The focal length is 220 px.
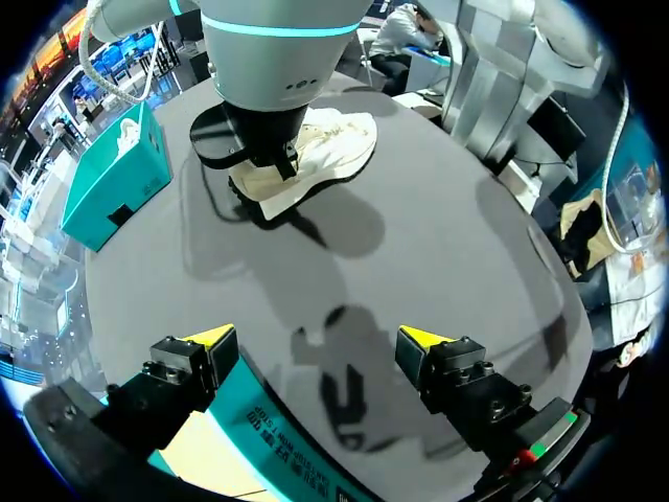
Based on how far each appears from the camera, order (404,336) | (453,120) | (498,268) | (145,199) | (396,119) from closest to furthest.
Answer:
1. (404,336)
2. (498,268)
3. (145,199)
4. (396,119)
5. (453,120)

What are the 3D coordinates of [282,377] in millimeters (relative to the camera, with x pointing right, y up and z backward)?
(-60, -168, -256)

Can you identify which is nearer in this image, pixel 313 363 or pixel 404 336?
pixel 404 336

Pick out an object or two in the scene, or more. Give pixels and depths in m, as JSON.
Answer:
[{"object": "distant shoe", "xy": [314, 157], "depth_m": 0.295}]

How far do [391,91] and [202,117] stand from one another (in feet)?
5.097

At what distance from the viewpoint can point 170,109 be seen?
569 millimetres

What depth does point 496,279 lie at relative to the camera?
0.296 m

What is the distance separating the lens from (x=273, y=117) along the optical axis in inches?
6.48

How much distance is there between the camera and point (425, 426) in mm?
217

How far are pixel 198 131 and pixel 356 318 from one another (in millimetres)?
294

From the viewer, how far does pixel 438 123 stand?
2.699 ft

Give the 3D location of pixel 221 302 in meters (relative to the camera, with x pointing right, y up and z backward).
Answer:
(-0.158, -0.078, -0.297)

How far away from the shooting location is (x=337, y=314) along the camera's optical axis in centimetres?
28.9

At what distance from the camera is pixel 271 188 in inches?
11.71

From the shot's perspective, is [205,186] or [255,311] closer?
[255,311]

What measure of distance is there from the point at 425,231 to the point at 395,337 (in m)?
0.173

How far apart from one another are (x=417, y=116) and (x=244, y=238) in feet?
1.656

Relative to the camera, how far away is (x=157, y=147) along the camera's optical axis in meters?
0.380
